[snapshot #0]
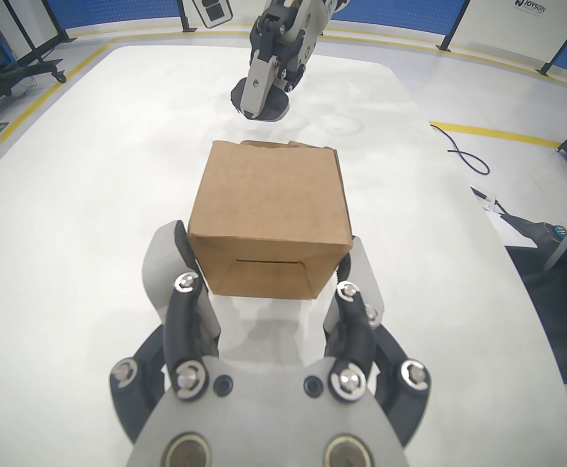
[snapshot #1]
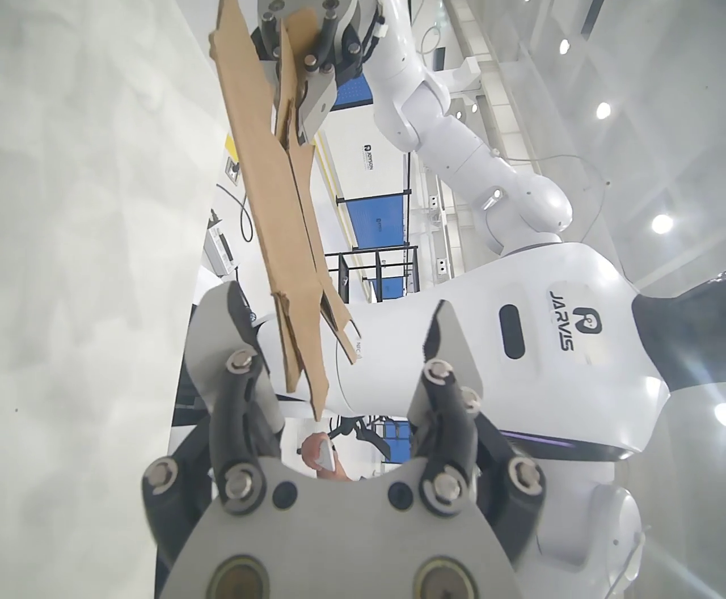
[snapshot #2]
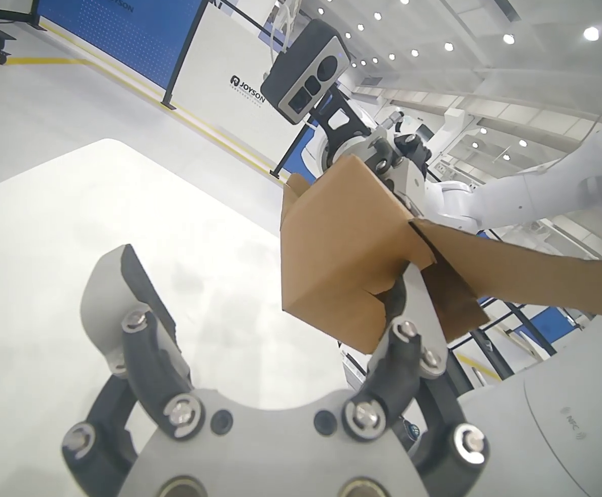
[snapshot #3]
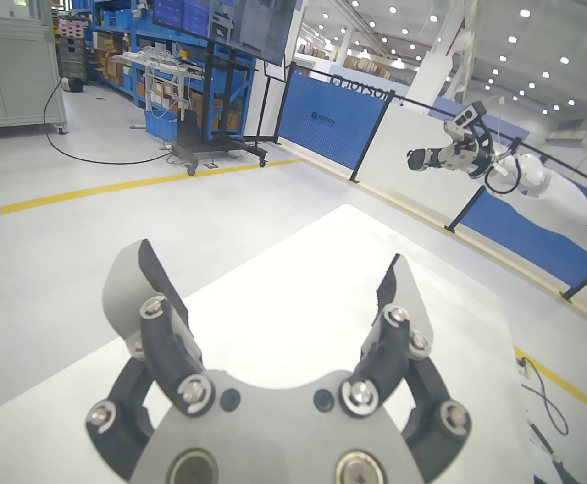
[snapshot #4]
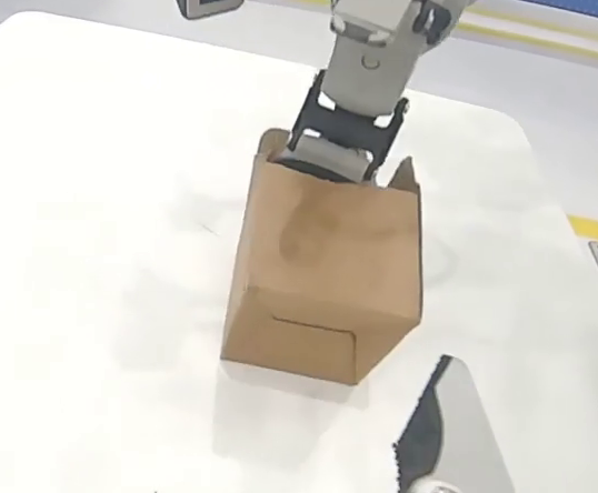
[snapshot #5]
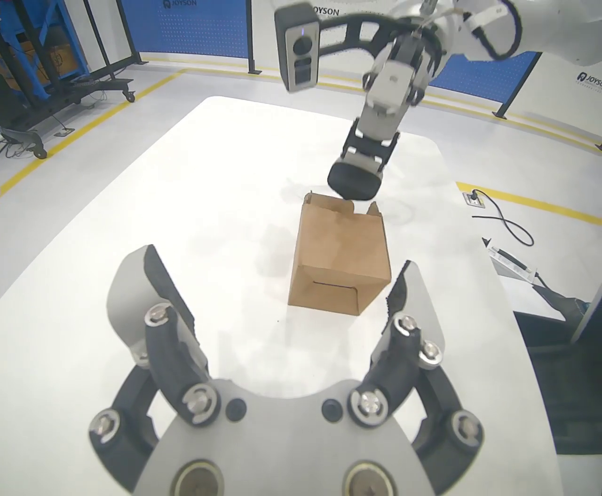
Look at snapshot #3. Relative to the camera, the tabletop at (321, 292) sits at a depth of 440 millimeters.
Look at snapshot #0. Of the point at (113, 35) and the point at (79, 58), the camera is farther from the point at (113, 35).
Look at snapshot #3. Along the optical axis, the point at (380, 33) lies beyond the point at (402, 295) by 4408 millimeters.
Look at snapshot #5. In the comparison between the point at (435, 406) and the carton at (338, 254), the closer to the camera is the point at (435, 406).
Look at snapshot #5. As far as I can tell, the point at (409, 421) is 188 millimeters from the camera.
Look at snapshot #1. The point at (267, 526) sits 52 millimeters from the camera.
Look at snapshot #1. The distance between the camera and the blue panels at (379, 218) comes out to 4255 millimeters.
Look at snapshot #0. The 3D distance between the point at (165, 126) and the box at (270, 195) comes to 254 millimeters.
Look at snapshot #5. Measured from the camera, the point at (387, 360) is 71 millimeters away.
